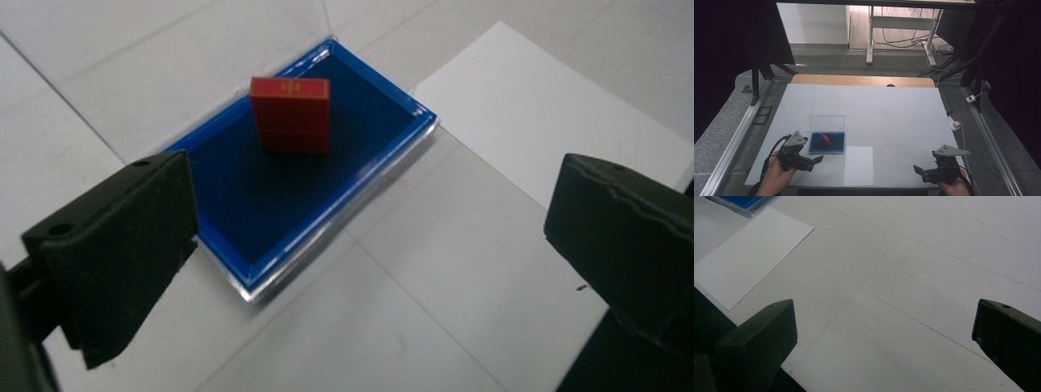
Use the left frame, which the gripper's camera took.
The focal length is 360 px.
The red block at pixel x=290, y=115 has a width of 33 millimeters.
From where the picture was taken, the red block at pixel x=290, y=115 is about 154 millimeters away.
